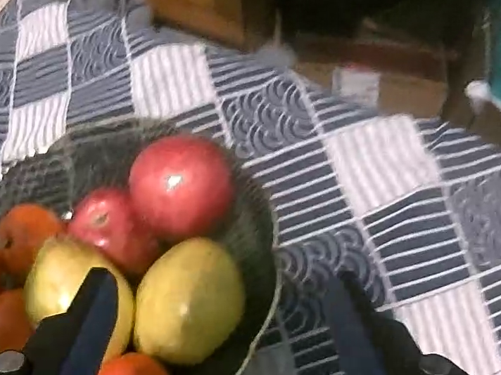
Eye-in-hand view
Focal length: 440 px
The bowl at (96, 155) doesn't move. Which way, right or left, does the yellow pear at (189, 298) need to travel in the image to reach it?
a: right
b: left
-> b: left
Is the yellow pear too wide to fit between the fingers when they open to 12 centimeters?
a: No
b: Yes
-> a: No
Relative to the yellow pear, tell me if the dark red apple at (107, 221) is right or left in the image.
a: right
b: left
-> b: left
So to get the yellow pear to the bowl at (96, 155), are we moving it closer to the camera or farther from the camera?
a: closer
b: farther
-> b: farther
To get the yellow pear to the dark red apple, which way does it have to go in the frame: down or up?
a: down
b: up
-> b: up
